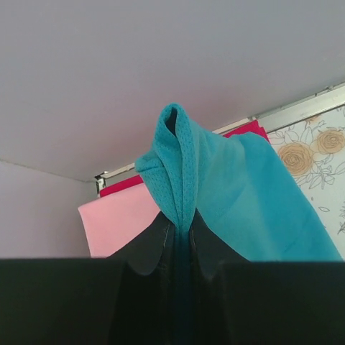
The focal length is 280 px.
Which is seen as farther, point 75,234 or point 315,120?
point 75,234

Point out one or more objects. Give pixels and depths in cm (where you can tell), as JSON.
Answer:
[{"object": "teal shirt", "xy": [247, 200]}, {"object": "light pink shirt", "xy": [121, 220], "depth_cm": 33.7}, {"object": "red shirt", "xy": [123, 185]}]

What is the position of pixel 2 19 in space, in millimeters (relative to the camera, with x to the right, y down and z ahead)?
(-104, -94, 176)

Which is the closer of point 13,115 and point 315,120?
point 13,115

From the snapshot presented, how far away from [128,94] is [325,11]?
17.8 cm

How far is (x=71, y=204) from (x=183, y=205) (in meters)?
0.33

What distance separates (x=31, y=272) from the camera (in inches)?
1.29

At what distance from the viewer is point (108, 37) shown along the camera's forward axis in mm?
203

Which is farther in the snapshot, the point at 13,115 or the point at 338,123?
the point at 338,123

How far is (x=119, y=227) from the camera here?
0.34 m

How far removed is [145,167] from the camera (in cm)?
12.5

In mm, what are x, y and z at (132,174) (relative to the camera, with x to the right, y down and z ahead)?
(-57, 3, 412)

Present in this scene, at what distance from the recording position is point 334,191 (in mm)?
279

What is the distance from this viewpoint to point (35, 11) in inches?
6.88

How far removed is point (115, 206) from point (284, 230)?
0.20 metres

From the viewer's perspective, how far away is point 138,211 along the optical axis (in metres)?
0.33

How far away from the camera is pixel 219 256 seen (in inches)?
3.12

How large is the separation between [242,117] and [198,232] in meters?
0.28
